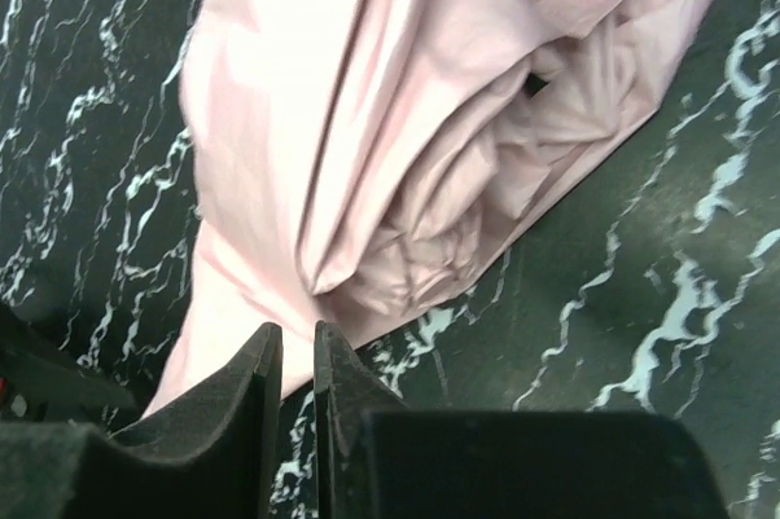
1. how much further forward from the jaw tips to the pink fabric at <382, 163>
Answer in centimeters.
7.6
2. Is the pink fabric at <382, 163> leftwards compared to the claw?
no
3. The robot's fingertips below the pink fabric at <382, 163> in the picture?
yes
